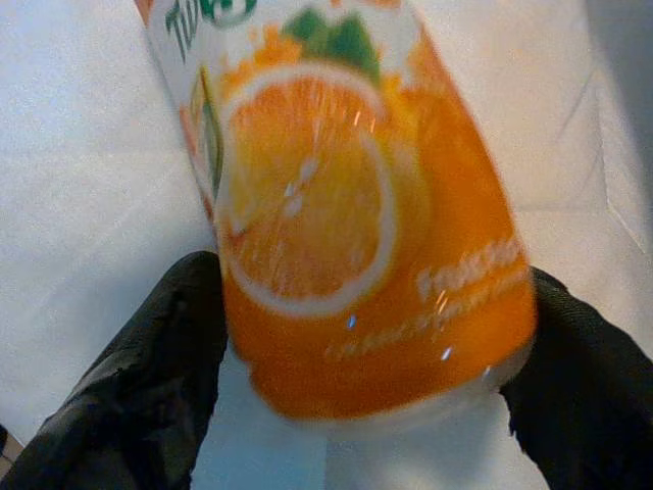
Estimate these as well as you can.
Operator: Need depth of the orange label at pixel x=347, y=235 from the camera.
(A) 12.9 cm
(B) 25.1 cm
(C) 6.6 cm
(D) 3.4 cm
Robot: C
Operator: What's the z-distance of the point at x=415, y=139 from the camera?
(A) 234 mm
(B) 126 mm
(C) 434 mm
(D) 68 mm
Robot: D
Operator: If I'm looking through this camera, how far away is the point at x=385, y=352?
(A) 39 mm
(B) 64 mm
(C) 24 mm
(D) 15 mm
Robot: B
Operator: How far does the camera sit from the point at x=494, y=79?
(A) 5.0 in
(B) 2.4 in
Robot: A
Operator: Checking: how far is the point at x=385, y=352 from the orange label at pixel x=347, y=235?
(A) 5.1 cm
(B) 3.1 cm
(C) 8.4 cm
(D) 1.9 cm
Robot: D
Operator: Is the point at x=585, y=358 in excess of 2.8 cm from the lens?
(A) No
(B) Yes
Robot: B
